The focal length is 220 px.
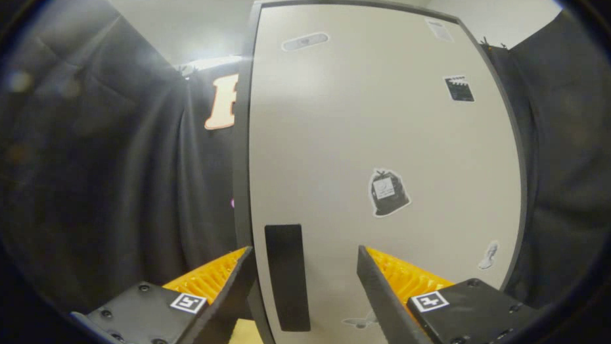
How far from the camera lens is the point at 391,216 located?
0.626ft

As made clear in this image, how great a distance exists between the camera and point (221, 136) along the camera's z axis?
0.736 metres

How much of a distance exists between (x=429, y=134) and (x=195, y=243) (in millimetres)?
741

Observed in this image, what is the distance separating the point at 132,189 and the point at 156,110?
0.355 metres

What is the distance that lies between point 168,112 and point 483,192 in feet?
3.174

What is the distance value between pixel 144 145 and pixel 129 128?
91 mm

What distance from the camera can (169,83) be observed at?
71.0 centimetres

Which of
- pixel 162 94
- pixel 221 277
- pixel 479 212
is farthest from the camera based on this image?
pixel 162 94

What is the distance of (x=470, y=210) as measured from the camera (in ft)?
0.611

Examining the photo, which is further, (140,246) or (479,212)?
(140,246)

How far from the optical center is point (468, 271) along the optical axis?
175 millimetres

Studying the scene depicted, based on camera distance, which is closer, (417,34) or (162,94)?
(417,34)

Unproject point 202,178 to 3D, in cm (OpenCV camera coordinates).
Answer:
(-36.2, 3.0, 69.9)

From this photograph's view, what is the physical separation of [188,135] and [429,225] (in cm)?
82.6

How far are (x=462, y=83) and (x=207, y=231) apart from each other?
78.7 centimetres

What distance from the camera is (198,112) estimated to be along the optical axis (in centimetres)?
77.8

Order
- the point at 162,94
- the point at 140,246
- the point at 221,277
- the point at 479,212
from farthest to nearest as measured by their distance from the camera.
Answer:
the point at 162,94 > the point at 140,246 > the point at 479,212 > the point at 221,277

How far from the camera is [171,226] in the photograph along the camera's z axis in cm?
61.0

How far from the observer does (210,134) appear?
0.754 meters

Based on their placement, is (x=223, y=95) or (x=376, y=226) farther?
(x=223, y=95)

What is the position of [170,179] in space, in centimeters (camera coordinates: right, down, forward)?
(-47.5, 3.7, 65.3)

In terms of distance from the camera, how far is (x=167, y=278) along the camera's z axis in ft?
1.726

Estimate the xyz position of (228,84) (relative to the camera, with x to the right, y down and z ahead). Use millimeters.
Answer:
(-317, -401, 766)
